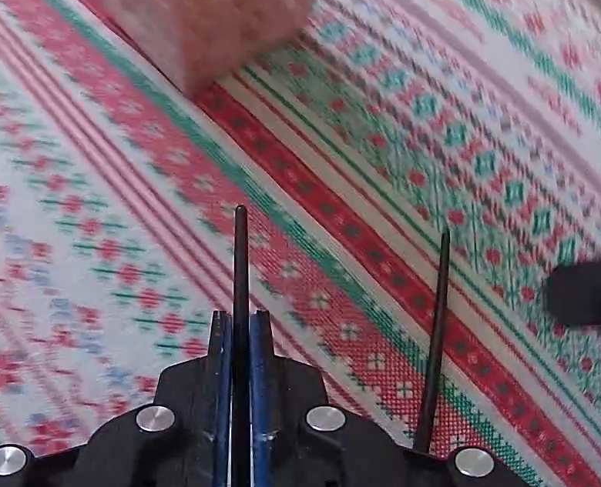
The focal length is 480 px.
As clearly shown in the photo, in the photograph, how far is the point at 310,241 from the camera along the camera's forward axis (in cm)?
16.5

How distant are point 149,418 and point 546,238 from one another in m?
0.173

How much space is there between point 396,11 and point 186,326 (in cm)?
17.7

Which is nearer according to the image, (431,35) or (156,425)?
(156,425)

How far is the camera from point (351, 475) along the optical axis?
0.070 m

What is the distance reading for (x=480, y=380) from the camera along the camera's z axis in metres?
0.160

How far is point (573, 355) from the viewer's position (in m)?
0.170

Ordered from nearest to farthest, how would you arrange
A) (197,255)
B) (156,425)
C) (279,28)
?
(156,425) → (197,255) → (279,28)

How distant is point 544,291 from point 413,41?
0.127 metres

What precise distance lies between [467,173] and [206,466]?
15.7 centimetres

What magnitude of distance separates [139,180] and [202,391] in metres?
0.095

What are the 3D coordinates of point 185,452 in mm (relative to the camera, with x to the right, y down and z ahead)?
(-19, 37, 76)

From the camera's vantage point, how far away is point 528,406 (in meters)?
0.160

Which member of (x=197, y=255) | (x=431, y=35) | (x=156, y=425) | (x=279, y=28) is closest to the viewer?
(x=156, y=425)

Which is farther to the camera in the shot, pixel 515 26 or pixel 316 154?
pixel 515 26

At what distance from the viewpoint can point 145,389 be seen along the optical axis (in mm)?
139

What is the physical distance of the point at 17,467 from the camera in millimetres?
61

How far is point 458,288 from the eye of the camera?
170 millimetres

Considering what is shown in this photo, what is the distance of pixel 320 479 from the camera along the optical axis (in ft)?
0.242

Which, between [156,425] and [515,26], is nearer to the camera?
[156,425]

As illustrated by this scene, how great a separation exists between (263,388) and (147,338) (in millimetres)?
66

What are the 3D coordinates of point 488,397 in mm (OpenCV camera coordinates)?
(70, 57, 159)

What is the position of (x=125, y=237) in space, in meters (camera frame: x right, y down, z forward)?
(-0.059, -0.002, 0.153)
